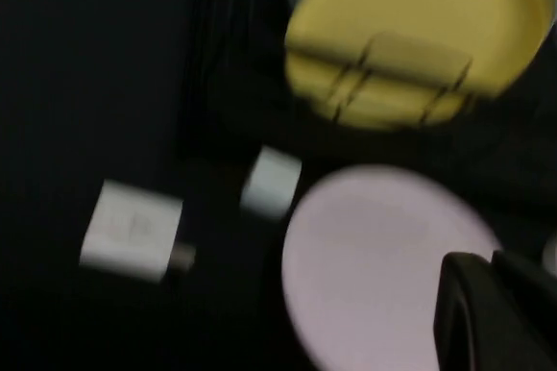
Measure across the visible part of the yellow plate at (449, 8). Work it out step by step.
Actual span ≈ 20.0 cm
Edges: (287, 44), (552, 15)
Span in the image = √((552 − 287)² + (44 − 15)²) = 267 px
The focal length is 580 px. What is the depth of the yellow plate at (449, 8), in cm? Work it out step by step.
Distance from the camera = focal length × actual span ÷ span in the image = 580 × 20.0 ÷ 267 = 43.4 cm
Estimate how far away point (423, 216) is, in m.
0.470
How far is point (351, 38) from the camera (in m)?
0.458
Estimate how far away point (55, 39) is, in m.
0.455
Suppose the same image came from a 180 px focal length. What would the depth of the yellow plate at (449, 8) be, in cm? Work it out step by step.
Distance from the camera = focal length × actual span ÷ span in the image = 180 × 20.0 ÷ 267 = 13.5 cm
